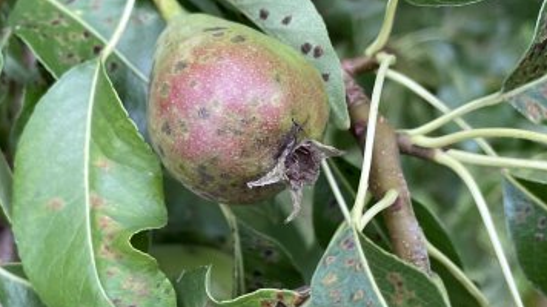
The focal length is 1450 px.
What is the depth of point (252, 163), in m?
0.268
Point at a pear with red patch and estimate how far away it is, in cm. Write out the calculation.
Location: (235, 111)
Endpoints: (165, 31), (303, 186)
Size in the image = √((303 − 165)² + (186 − 31)²) = 208 px
Real size ≈ 3.9 cm
Distance = focal length × real size ÷ size in the image = 1450 × 3.9 ÷ 208 = 27.2 cm
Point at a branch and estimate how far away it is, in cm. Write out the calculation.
Location: (386, 171)
Endpoints: (348, 60), (421, 270)
Size in the image = √((421 − 348)² + (270 − 60)²) = 222 px
Real size ≈ 4.4 cm
Distance = focal length × real size ÷ size in the image = 1450 × 4.4 ÷ 222 = 28.7 cm
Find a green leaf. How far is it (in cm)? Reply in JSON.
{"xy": [92, 218], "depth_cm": 28.3}
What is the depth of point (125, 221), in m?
0.282
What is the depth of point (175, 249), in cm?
35.0
